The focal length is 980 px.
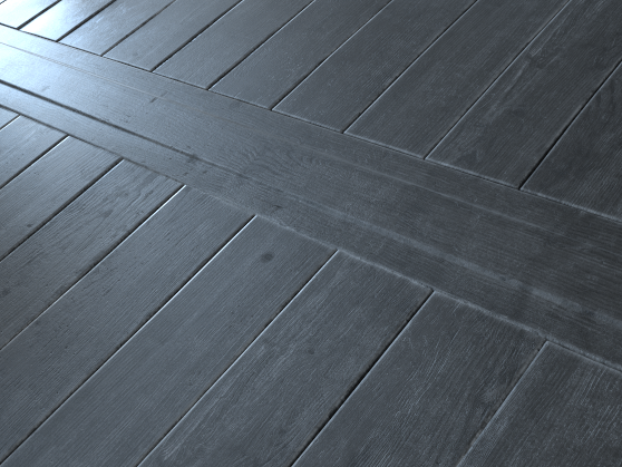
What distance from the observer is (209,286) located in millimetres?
1460

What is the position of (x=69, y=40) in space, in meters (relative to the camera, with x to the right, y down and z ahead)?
(-0.54, -0.42, 2.17)

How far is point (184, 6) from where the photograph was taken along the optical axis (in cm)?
213

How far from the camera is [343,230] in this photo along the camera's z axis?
1454mm

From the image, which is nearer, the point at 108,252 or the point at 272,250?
the point at 272,250

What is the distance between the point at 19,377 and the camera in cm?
145

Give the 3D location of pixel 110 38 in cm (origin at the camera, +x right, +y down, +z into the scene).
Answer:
(-43, -42, 212)

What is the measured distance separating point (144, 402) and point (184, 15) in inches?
40.2

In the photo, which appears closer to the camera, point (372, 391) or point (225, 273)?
point (372, 391)

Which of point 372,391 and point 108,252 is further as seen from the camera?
point 108,252

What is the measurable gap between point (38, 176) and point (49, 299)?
0.33 metres

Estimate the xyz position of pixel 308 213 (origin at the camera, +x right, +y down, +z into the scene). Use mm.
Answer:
(-4, -31, 1505)

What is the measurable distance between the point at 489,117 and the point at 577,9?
1.03 ft

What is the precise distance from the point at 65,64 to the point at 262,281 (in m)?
0.90

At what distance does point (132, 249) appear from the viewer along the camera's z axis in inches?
62.0

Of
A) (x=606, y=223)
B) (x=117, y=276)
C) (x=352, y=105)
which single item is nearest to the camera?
(x=606, y=223)

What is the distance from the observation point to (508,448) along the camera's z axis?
44.4 inches

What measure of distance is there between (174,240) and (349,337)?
38 cm

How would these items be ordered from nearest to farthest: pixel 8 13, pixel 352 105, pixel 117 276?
pixel 117 276
pixel 352 105
pixel 8 13

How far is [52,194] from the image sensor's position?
1748 millimetres

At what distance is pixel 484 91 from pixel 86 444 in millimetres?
793

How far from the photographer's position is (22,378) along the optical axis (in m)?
1.44

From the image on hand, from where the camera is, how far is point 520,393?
3.84 feet
